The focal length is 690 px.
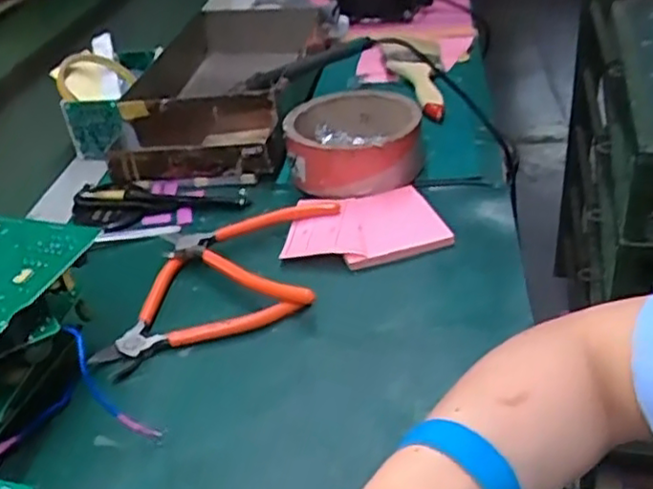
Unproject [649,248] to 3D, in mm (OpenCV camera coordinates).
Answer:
(381, 5, 810)

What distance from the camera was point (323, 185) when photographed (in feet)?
1.96

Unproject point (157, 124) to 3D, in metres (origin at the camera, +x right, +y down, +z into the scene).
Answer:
(-0.160, -0.113, 0.649)

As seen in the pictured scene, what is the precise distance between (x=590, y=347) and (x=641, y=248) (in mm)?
521

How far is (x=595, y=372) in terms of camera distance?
1.090 feet

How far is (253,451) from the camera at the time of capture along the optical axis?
0.40 meters

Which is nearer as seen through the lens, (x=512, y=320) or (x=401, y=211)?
(x=512, y=320)

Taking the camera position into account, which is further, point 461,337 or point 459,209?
point 459,209

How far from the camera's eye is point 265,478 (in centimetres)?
38.5

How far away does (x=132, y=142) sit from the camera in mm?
662

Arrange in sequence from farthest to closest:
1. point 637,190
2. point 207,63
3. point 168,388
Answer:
point 207,63, point 637,190, point 168,388

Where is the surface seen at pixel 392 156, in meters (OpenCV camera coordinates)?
(0.056, -0.075, 0.582)

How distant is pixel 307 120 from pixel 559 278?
103.1 cm

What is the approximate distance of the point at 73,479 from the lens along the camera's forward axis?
39.3cm

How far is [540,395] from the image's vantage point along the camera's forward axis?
1.077 feet

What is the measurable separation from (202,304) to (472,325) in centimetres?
19.8

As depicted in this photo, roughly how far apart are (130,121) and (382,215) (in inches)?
10.41

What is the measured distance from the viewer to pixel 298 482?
381mm

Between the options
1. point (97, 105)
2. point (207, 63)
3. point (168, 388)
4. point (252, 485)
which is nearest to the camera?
point (252, 485)

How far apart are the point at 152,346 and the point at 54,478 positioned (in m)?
0.10

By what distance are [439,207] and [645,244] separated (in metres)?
0.36

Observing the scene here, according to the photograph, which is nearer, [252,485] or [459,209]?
[252,485]

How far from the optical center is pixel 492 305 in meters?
0.48
